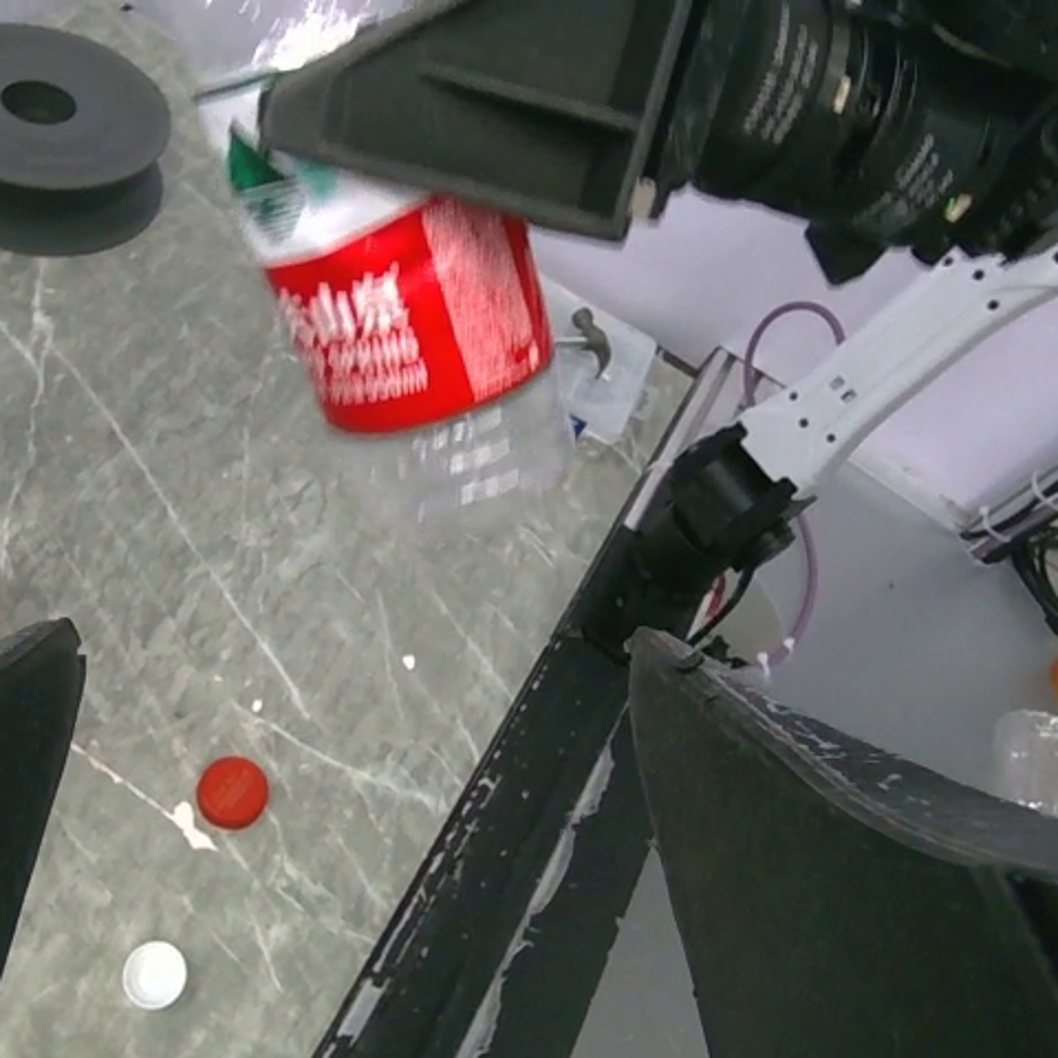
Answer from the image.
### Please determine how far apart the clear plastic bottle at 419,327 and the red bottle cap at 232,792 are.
About 14.8 in.

